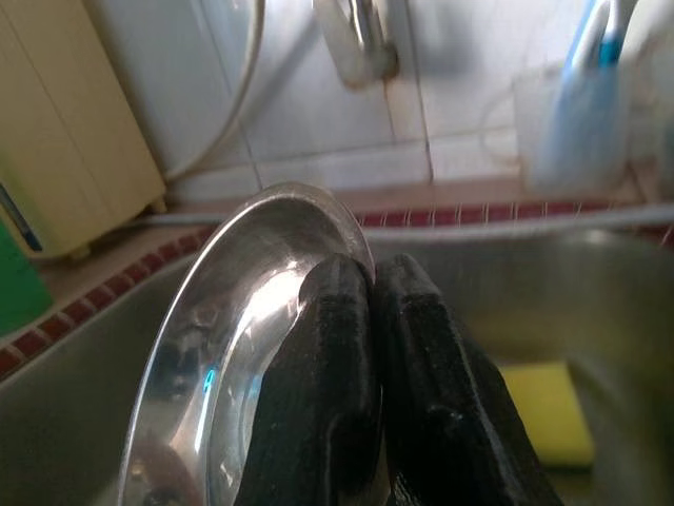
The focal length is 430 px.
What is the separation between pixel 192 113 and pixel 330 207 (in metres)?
0.375

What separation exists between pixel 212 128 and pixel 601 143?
0.352 metres

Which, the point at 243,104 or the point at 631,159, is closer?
the point at 631,159

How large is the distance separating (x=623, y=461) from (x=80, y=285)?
16.21 inches

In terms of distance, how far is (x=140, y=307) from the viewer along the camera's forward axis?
35.9 cm

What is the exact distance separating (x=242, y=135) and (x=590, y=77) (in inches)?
12.17

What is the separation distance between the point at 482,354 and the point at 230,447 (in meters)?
0.150

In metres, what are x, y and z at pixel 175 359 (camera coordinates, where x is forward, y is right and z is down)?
(0.194, -0.073, 0.051)

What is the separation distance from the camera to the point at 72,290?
34.9 centimetres

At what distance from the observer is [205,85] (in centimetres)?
42.3

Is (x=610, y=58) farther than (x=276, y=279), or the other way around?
(x=610, y=58)

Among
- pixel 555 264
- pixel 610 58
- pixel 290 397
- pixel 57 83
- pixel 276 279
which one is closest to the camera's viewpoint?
pixel 290 397

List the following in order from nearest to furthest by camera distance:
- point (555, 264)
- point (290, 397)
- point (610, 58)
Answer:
point (290, 397), point (610, 58), point (555, 264)

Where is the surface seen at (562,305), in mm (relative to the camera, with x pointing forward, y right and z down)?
(282, 154, 39)

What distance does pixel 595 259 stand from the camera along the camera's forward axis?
0.833 ft

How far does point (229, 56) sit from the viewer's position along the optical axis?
398 millimetres

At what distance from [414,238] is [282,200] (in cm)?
16.9

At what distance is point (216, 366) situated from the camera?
19.7 centimetres

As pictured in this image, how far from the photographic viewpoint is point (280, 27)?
1.195ft

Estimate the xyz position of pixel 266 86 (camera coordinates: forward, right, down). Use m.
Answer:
(0.397, -0.063, -0.151)

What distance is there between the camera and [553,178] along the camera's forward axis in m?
0.279

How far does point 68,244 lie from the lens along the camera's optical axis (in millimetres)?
373

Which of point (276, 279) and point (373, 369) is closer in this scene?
point (373, 369)
